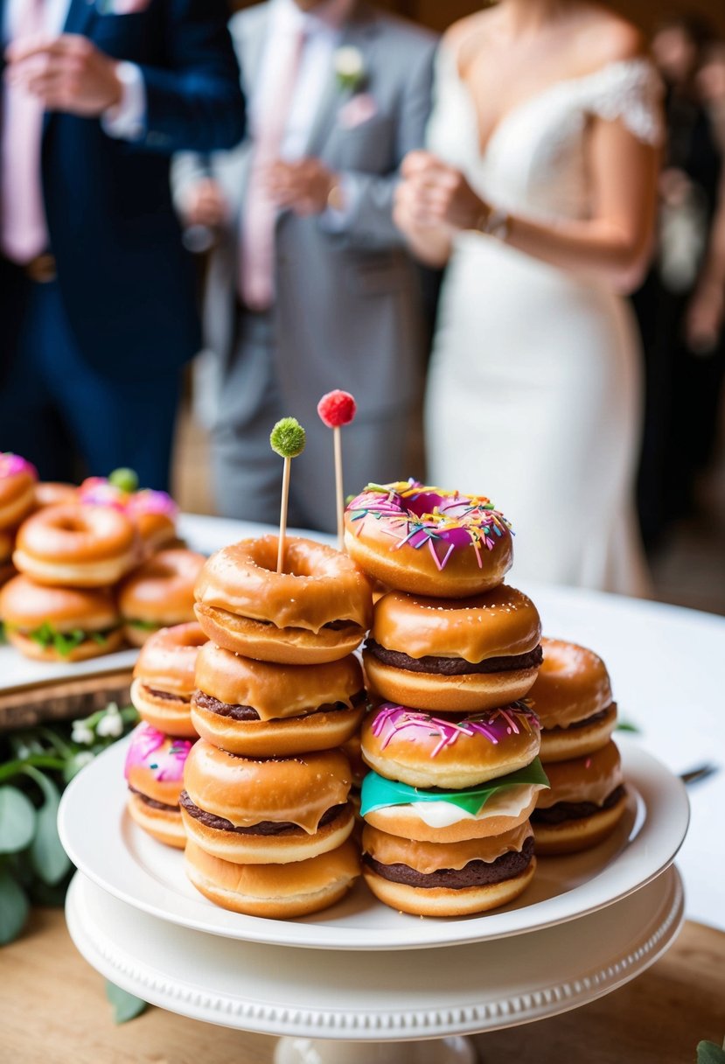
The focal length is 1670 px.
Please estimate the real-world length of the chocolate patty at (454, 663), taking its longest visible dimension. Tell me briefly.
around 8.4 centimeters
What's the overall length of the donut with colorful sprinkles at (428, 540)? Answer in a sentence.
It comes to about 8.3 centimeters.
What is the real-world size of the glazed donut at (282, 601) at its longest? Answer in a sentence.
That's around 8.3 centimeters.
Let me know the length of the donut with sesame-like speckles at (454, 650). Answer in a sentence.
It comes to about 8.5 centimeters.
